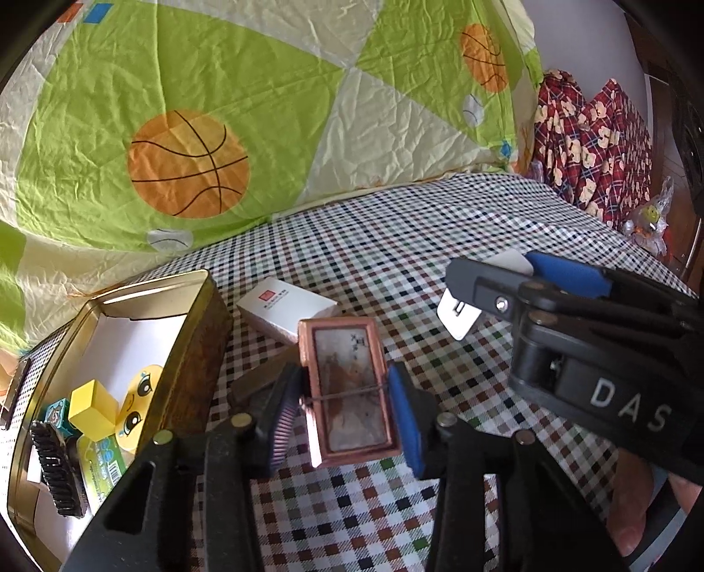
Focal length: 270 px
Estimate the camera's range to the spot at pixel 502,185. Around 37.4 cm.
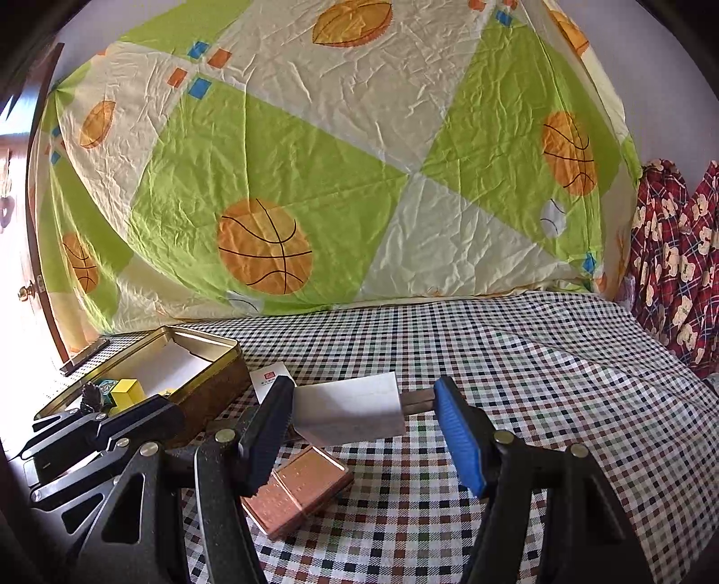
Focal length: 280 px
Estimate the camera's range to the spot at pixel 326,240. Around 39.4 cm.
